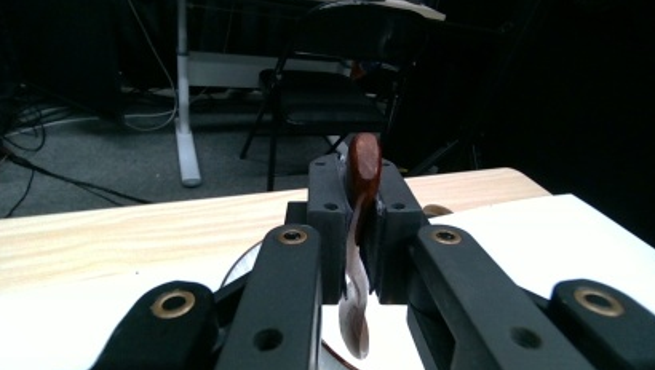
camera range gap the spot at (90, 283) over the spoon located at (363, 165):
16.2 centimeters
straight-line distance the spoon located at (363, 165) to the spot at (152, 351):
6.1 centimeters
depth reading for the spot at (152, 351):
4.9 centimeters
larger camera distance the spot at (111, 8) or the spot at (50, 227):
the spot at (111, 8)
